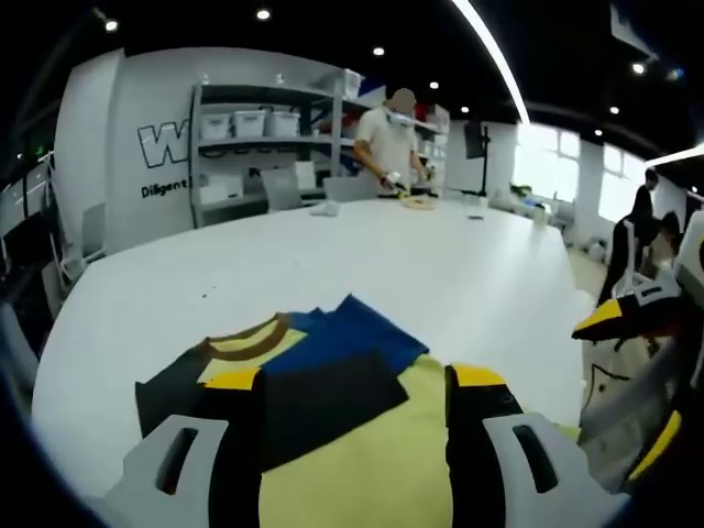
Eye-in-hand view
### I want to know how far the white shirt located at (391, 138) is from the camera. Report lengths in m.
1.42m.

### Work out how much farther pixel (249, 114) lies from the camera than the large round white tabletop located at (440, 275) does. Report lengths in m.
1.08m.

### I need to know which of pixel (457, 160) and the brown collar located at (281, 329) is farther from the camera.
Pixel (457, 160).

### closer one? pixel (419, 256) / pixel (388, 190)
Pixel (419, 256).

